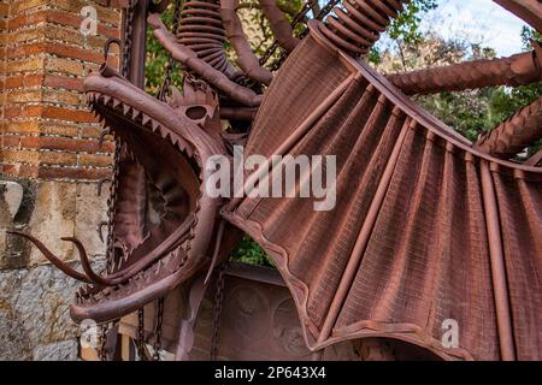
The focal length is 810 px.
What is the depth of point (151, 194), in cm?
309.7
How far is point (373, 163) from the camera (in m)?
2.525
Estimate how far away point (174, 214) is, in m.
2.984
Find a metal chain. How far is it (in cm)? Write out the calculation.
Position in the image: (217, 312)
Edge pixels: (212, 360), (222, 265)
Size in pixels = √((222 - 212)² + (360 - 265)²) = 96 px
Physical size ≈ 34.0 cm
Distance from the camera = focal length × physical size / size in pixels = 810 × 34.0 / 96 = 286.9 cm
